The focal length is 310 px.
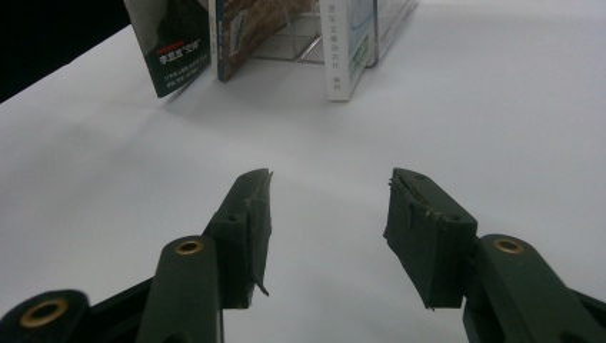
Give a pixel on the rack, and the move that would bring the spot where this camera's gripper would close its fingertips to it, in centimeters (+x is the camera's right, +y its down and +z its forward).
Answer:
[286, 47], offset (-2.5, -13.4, 20.5)

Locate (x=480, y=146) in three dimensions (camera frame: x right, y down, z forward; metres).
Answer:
(0.107, -0.015, 0.185)

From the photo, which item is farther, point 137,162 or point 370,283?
point 137,162

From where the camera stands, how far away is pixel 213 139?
24.5cm

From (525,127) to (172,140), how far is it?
0.25 m

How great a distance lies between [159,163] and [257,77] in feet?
0.39

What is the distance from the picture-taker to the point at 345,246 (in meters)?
0.16

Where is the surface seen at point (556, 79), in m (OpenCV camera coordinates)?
(0.174, -0.064, 0.211)

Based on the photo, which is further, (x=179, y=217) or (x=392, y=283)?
(x=179, y=217)

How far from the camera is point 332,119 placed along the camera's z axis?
23.1 cm

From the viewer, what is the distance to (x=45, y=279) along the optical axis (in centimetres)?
18.7

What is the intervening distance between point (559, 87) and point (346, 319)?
0.675 feet

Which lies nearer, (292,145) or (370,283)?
(370,283)

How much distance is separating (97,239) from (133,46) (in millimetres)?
317

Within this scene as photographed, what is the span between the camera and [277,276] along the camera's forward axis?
15.7cm

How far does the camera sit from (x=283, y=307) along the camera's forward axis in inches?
5.74

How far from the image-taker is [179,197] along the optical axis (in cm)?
21.0

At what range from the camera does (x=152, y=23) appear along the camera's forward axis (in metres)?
0.25
